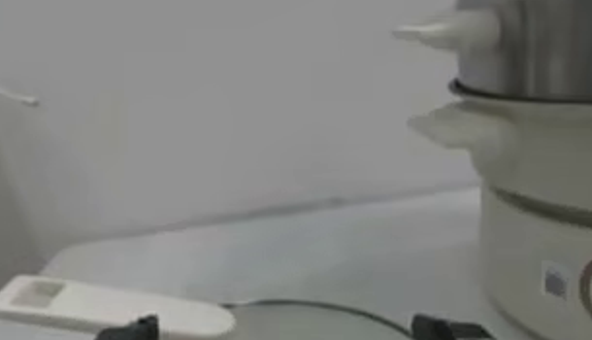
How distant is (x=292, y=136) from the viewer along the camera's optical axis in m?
0.735

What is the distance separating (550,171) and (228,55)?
1.439 feet

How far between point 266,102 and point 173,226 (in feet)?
0.613

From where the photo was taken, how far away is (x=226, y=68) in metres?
0.718

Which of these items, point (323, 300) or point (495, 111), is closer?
point (495, 111)

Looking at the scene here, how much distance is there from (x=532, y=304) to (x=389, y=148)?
36.8 cm

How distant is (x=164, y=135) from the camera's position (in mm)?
736

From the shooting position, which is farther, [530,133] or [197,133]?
[197,133]

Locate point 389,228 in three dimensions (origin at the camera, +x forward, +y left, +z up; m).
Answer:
(0.656, -0.094, -0.059)

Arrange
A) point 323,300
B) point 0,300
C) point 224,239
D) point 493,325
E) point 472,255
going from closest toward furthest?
point 0,300
point 493,325
point 323,300
point 472,255
point 224,239

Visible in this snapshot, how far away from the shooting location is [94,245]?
2.417 feet

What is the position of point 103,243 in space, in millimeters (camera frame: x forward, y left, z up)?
(738, 227, -87)

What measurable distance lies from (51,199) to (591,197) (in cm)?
61.1

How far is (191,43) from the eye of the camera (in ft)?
2.337

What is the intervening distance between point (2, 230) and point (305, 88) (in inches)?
16.11

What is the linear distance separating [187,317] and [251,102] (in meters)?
0.396

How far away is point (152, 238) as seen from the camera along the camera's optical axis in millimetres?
737

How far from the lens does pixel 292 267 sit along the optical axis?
596 millimetres

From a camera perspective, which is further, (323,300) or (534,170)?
(323,300)

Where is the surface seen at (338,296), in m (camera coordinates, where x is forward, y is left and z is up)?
(0.523, -0.034, -0.103)

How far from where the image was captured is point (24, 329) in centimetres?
54.3

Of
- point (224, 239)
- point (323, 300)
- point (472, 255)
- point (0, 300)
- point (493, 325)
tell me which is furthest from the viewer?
point (224, 239)

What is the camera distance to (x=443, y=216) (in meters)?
0.666
